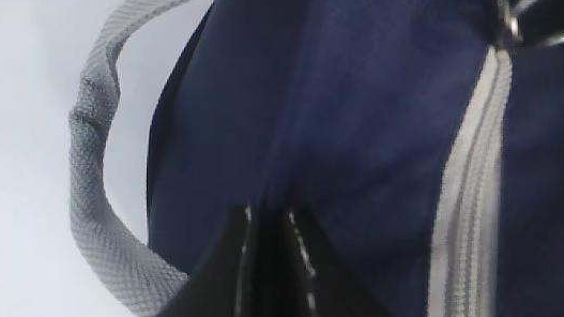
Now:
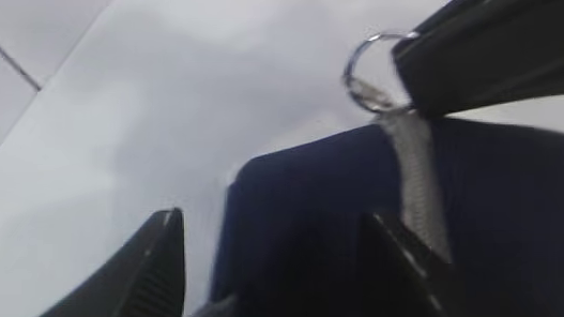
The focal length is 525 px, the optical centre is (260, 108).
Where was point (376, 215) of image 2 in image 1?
on the gripper
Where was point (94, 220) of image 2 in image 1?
[34, 13]
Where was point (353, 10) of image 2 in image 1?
out of view
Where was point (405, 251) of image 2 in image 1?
on the gripper
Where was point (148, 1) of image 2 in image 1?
out of view
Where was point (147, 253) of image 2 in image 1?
on the gripper
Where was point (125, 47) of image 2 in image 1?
out of view
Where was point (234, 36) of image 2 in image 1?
out of view
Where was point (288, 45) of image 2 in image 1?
out of view
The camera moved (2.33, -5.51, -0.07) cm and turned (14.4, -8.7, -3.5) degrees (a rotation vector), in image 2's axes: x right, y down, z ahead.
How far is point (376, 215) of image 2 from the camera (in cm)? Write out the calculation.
Same point in image 1: it moves with the camera, so can't triangulate
Depth ≈ 11.7 cm
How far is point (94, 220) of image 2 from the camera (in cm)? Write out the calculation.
Same point in image 1: (34, 13)
Lens distortion: small
Corrected for the turn = (34, 13) rotated by (-14.4, 8.7, 3.5) degrees = (128, 137)
Parallax in y = 137 - 220 = -83 px
Pixels from centre = 137 - 108 = 29 px
Depth = (focal length × move down - pixels from centre × move ahead) / parallax = (525 × (-5.51) - 29 × (-0.07)) / (-83) = (-2892.75 - (-2.03)) / (-83) = -2890.72 / (-83) = 34.8 cm
